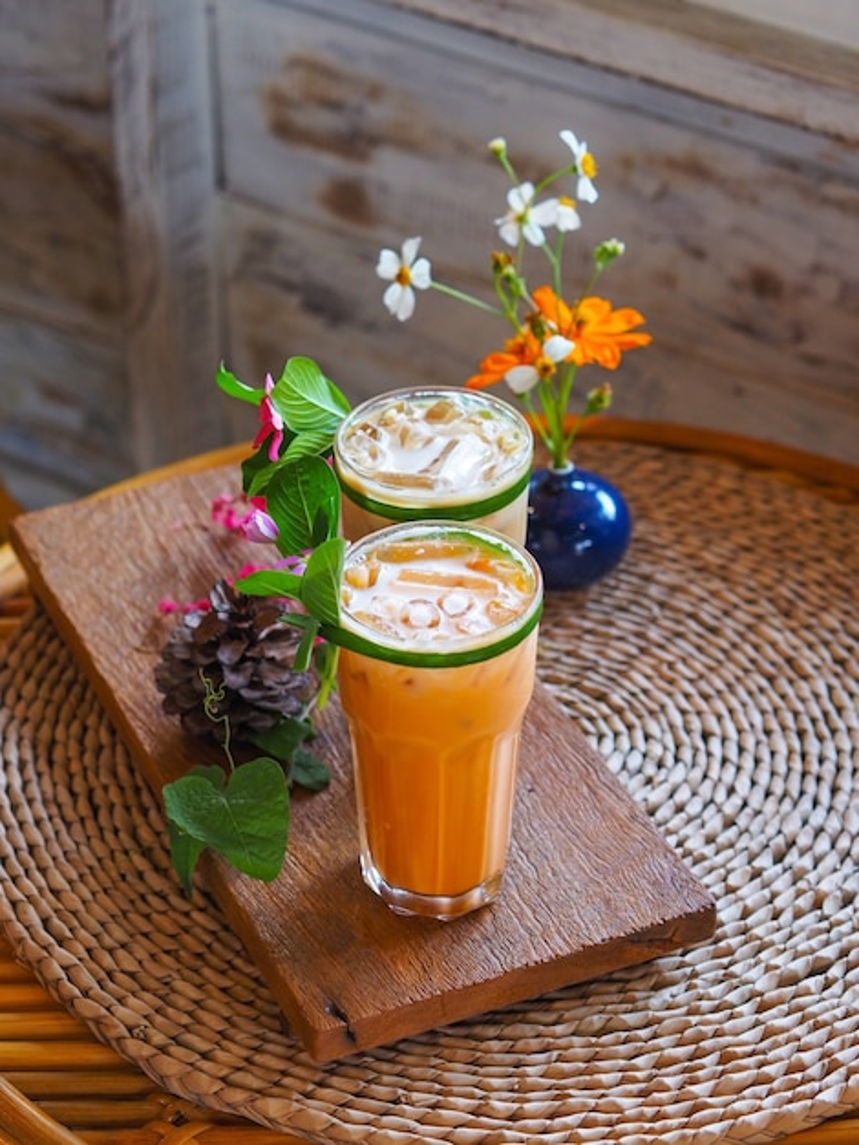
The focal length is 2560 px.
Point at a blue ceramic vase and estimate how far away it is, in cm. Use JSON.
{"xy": [576, 527], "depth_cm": 125.8}
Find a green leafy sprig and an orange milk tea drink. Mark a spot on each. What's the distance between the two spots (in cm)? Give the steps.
Green leafy sprig: pixel (313, 538), depth ≈ 103.3 cm
Orange milk tea drink: pixel (437, 708), depth ≈ 100.5 cm
Gap across the image ≈ 8.4 cm
Depth gap = 103.3 - 100.5 = 2.8 cm
Total distance = sqrt(gap across the image^2 + depth gap^2) = sqrt(8.4^2 + 2.8^2) = 8.9 cm
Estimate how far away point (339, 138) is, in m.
1.693
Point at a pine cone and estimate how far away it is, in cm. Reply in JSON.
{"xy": [234, 666], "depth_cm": 111.5}
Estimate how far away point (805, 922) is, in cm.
109.8
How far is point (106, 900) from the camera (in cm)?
110.3
